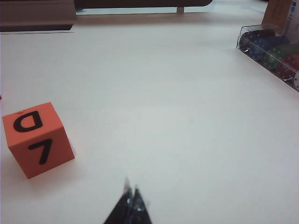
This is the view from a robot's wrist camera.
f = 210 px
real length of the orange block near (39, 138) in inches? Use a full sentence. In real life, the orange block near (39, 138) is about 2.8 inches long.
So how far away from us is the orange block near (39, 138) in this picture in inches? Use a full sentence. The z-distance from the camera to the orange block near (39, 138) is 8.1 inches.
